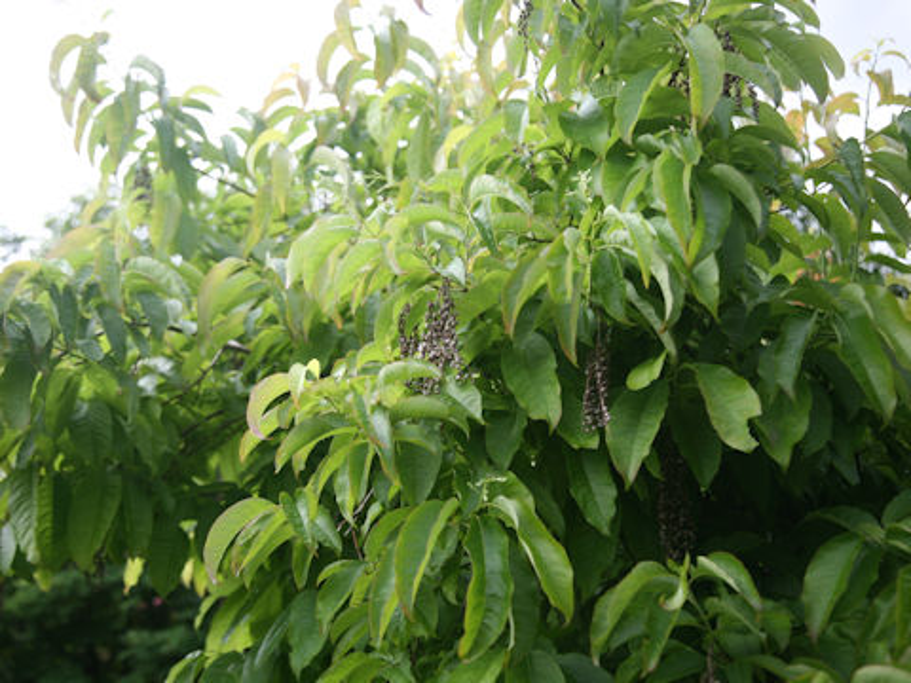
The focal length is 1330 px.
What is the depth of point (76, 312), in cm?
149.1
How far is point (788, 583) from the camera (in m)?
1.277
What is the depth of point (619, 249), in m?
1.203
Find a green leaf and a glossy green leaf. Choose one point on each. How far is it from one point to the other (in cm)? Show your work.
Green leaf: pixel (539, 547), depth ≈ 109.2 cm
Glossy green leaf: pixel (486, 587), depth ≈ 109.3 cm
Gap across the image ≈ 5.5 cm
Depth gap = 109.3 - 109.2 = 0.1 cm
Straight-line distance = √(gap across the image² + depth gap²) = √(5.5² + 0.1²) = 5.5 cm
